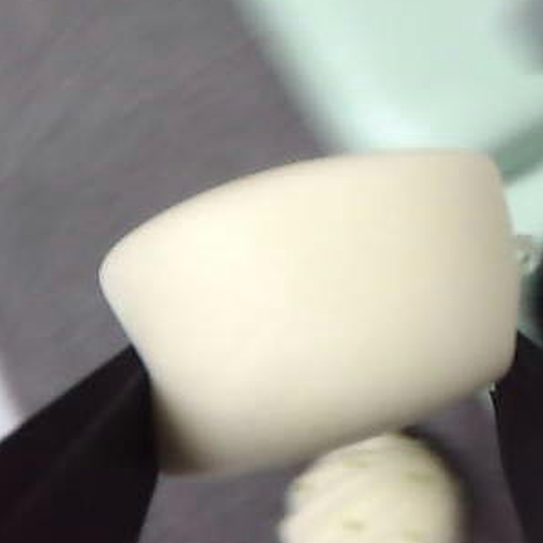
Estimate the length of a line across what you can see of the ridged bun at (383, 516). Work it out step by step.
Real size ≈ 5.7 cm
Opposite edges: (283, 516), (463, 516)
Apparent size = 463 - 283 = 180 px
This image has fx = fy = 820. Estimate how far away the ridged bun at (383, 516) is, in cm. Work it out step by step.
Distance = focal length × real size / apparent size = 820 × 5.7 / 180 = 26.0 cm
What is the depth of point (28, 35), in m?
0.339
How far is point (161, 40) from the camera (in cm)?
33.2
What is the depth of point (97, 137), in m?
0.324
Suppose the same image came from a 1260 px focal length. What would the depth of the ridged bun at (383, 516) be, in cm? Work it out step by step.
Distance = focal length × real size / apparent size = 1260 × 5.7 / 180 = 39.9 cm
